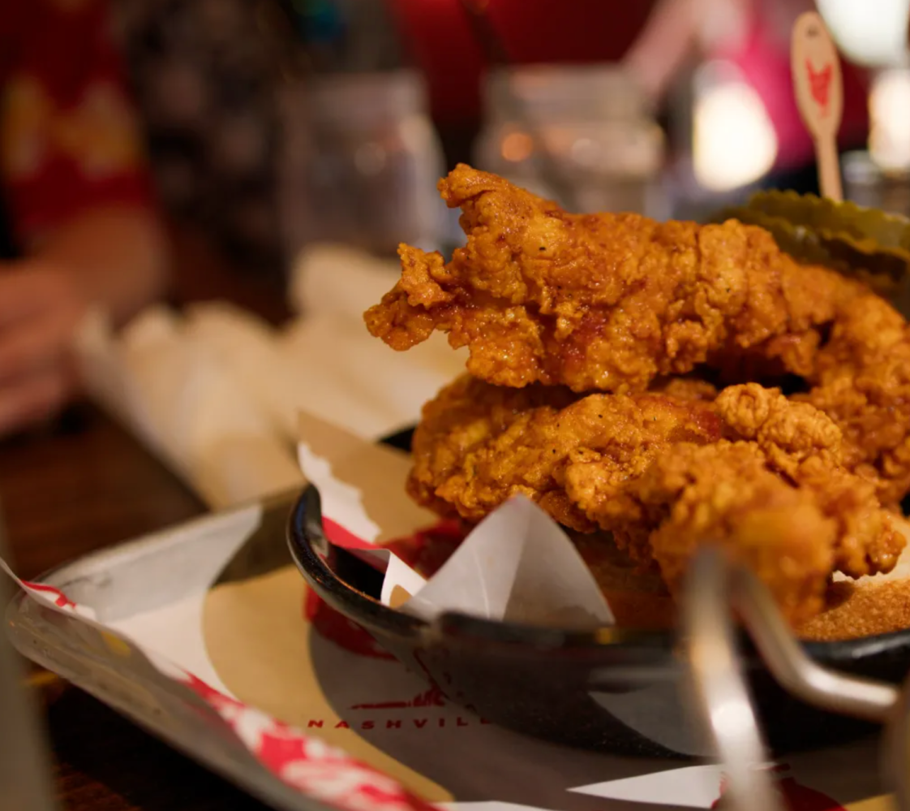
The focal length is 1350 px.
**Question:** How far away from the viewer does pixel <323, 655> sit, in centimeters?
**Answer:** 32.4

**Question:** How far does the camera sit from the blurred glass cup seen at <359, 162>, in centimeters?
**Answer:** 71.0

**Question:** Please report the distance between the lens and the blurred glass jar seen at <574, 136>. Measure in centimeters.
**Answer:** 63.1

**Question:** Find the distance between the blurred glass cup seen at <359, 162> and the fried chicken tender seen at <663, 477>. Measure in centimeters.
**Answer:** 46.3

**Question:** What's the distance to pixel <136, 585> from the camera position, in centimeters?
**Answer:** 33.2

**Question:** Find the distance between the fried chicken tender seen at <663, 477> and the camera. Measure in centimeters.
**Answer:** 27.9

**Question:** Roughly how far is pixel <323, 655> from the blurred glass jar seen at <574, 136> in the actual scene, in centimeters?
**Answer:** 36.9

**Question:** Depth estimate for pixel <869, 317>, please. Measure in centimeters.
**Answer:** 31.5

